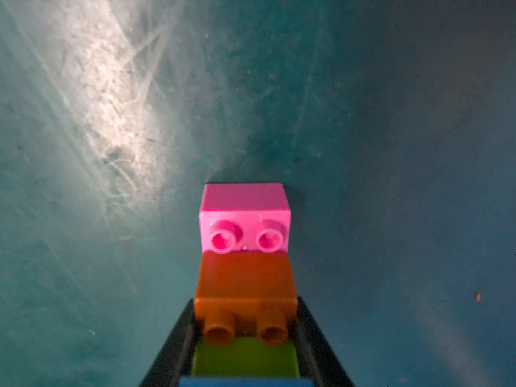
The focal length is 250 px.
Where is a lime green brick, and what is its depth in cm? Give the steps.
Location: (244, 358)
Endpoints: (193, 356), (296, 357)
Apparent size = sqrt((296 - 193)^2 + (357 - 356)^2) = 103 px
Real size: about 3.0 cm
Depth = focal length * real size / apparent size = 250 * 3.0 / 103 = 7.3 cm
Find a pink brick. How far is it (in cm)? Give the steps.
Location: (244, 210)
Endpoints: (199, 219), (290, 217)
Apparent size = sqrt((290 - 199)^2 + (219 - 217)^2) = 91 px
Real size: about 3.2 cm
Depth = focal length * real size / apparent size = 250 * 3.2 / 91 = 8.8 cm
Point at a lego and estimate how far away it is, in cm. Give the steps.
Location: (246, 300)
Endpoints: (195, 298), (296, 298)
Apparent size = 296 - 195 = 101 px
Real size: about 3.1 cm
Depth = focal length * real size / apparent size = 250 * 3.1 / 101 = 7.7 cm
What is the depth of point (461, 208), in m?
0.112
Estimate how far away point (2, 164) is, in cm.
9.6
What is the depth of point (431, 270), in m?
0.127
